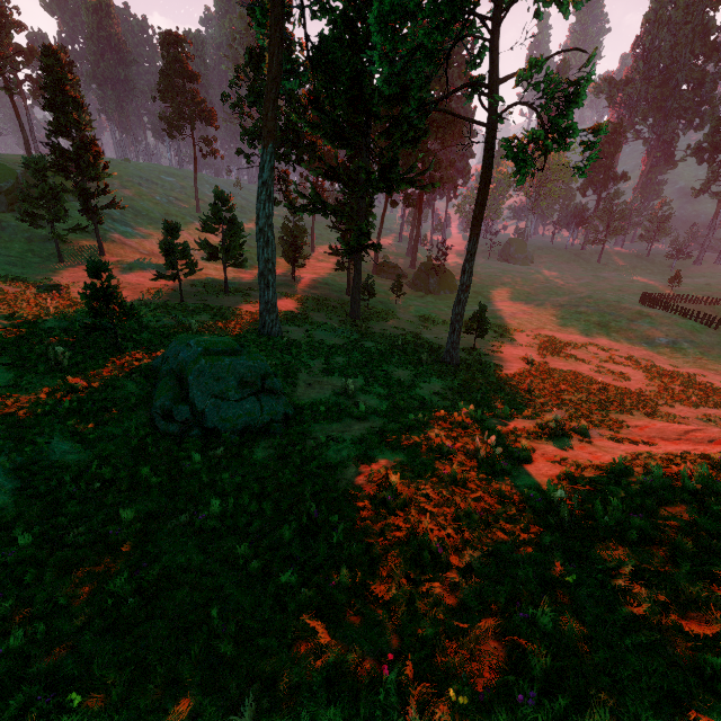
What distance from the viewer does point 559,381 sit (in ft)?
69.6

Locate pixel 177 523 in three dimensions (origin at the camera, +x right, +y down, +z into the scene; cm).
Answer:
(-325, 289, 640)

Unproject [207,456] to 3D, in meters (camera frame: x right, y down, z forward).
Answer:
(-3.77, 2.38, 8.91)

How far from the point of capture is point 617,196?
69688mm

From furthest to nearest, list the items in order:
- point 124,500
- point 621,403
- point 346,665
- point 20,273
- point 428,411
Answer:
point 20,273
point 621,403
point 428,411
point 124,500
point 346,665

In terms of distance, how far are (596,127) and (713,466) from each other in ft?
45.4

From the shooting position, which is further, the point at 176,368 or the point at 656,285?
the point at 656,285

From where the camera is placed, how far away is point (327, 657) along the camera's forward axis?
3920 millimetres

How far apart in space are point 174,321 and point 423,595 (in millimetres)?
21337

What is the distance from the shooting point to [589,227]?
74.7 m

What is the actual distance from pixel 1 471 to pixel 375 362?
15.4 meters

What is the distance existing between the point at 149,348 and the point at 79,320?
4722 mm

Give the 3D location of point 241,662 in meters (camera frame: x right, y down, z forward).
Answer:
(-1.31, 3.32, 3.96)

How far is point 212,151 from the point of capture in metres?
59.8

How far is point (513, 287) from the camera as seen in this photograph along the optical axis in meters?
55.8

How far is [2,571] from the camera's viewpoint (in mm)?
5211

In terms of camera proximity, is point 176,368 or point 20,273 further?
point 20,273

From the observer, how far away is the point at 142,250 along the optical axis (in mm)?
41250

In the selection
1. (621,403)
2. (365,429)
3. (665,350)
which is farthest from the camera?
(665,350)

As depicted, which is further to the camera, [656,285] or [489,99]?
[656,285]

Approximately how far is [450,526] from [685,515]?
11.4ft

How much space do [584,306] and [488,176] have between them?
3302 cm

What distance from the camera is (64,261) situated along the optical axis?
1334 inches
